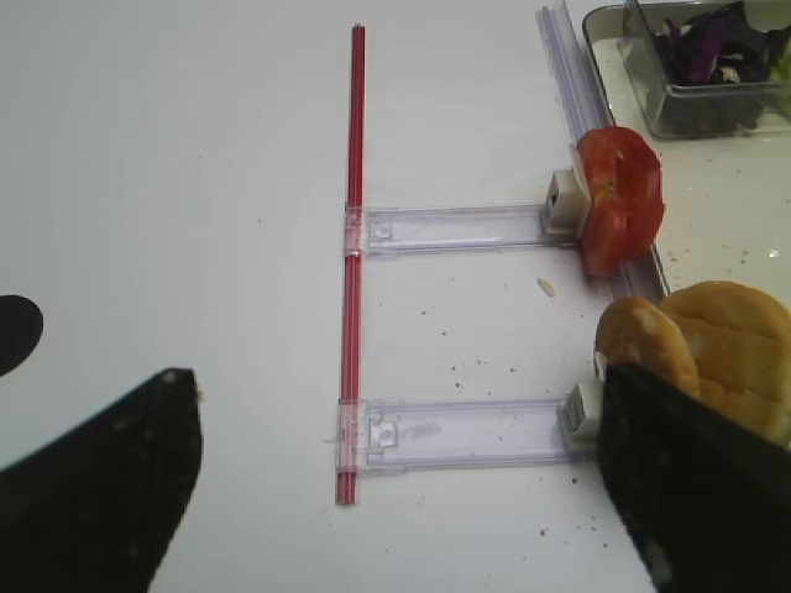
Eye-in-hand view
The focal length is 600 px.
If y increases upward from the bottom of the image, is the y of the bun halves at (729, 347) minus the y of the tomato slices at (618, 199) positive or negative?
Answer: negative
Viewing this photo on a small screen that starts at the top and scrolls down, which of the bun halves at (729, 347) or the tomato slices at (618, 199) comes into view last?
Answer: the bun halves
